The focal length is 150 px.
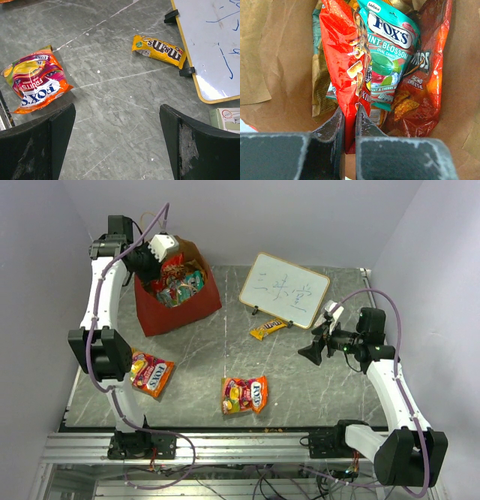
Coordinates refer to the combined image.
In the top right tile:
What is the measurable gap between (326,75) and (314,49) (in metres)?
0.054

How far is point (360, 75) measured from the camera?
0.120 meters

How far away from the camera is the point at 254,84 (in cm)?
18.8

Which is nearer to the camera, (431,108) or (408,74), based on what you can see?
(431,108)

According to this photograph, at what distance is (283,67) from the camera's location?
24.0 cm

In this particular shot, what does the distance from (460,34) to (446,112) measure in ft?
0.327

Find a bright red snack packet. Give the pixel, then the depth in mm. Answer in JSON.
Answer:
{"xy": [347, 64], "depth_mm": 114}

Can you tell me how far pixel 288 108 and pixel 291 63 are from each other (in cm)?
7.9

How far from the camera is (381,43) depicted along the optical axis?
0.233 m

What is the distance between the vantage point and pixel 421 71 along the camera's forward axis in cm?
22.0

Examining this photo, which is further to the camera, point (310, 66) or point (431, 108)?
point (310, 66)

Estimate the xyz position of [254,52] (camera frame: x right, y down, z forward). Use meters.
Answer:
(-0.148, -0.054, 0.205)

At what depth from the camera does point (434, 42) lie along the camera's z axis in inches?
7.23

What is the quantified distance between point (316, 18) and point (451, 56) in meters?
0.224

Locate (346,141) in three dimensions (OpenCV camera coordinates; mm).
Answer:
(-10, 39, 114)

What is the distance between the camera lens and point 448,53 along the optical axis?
0.182m

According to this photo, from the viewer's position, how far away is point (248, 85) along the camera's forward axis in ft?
0.596

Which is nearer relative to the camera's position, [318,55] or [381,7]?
[381,7]
